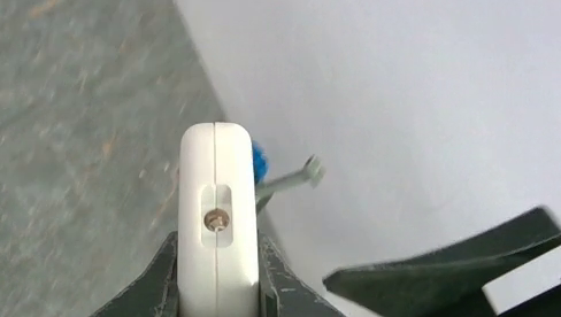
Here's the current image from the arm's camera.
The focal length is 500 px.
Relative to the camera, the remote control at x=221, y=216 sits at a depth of 4.1 inches.
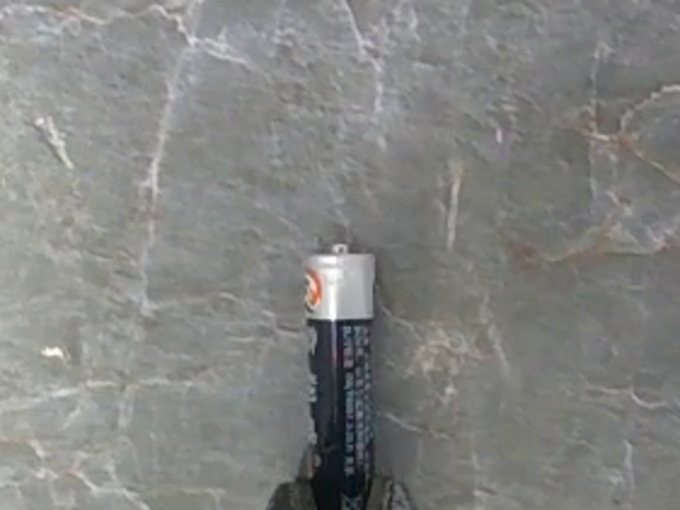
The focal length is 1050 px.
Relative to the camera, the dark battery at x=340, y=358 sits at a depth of 5.9 inches.
